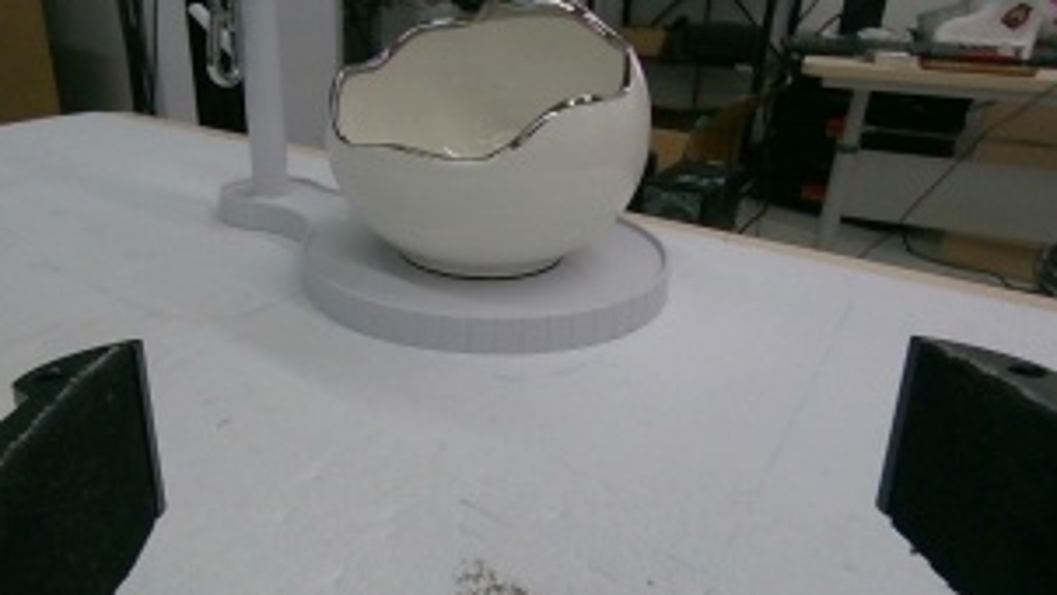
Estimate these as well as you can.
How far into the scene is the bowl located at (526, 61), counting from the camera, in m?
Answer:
0.342 meters.
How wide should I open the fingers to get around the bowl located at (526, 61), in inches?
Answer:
4.8 inches.
